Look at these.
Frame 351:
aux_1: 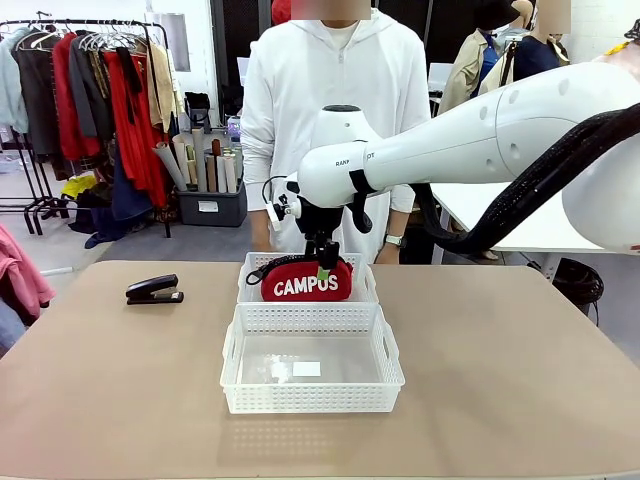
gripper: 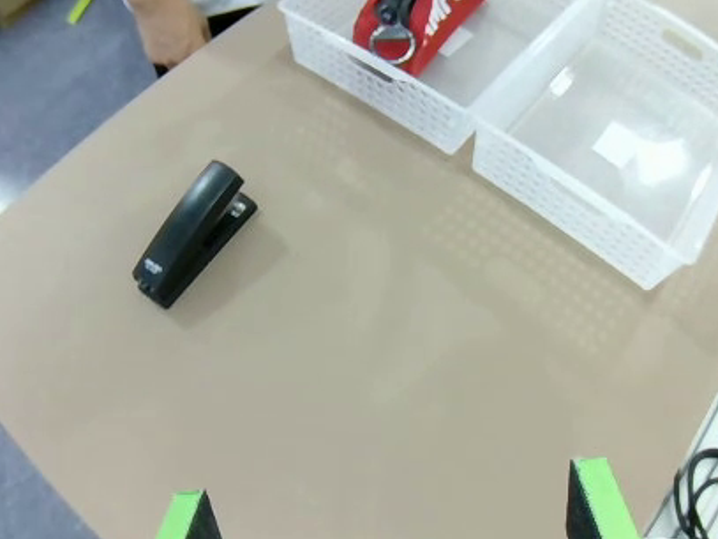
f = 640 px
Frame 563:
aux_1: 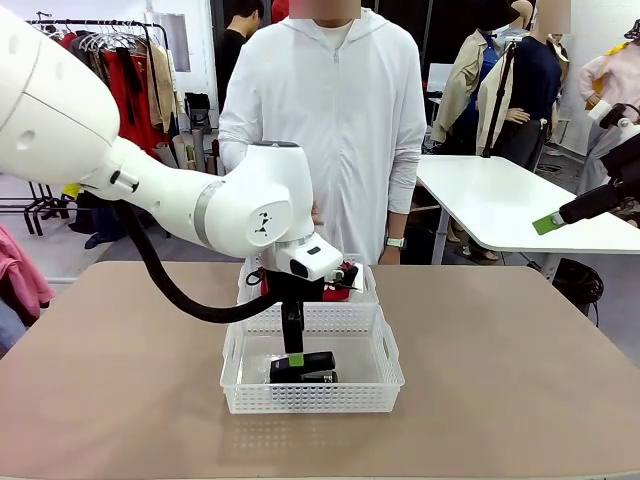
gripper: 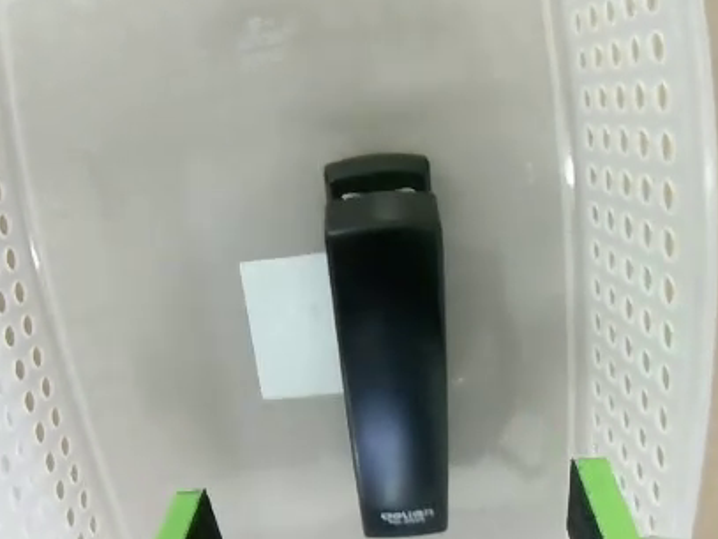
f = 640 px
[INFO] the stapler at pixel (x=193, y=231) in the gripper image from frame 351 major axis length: 119 mm.
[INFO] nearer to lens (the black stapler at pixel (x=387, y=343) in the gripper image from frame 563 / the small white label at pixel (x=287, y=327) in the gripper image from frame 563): The black stapler.
